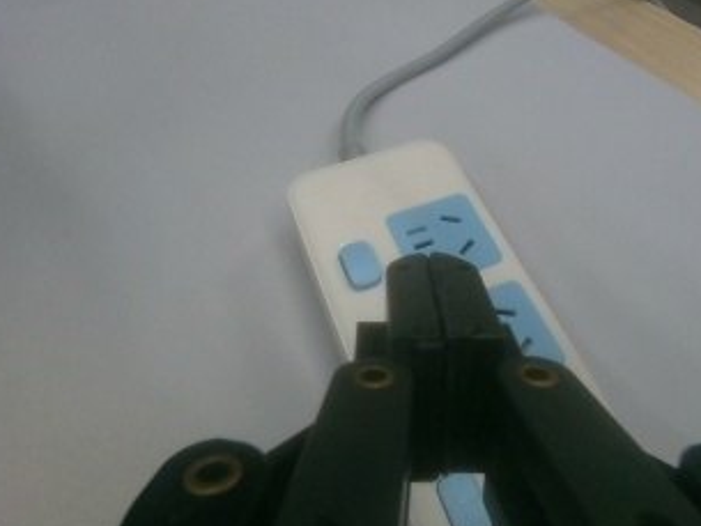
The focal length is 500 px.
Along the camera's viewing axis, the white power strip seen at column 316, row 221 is 190 mm out.
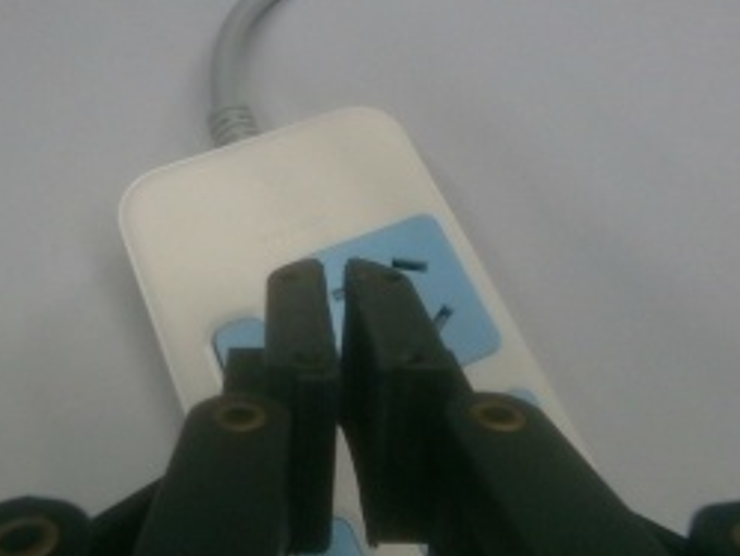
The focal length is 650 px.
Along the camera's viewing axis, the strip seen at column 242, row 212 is 140 mm out.
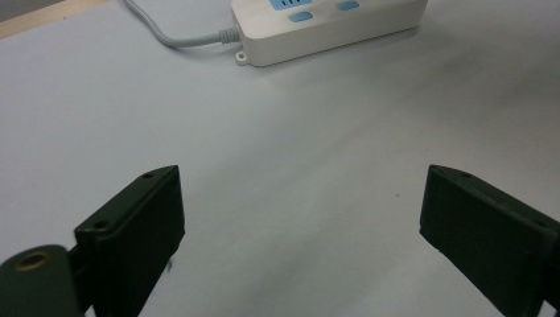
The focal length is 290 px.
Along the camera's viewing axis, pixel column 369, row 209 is 168 mm out.
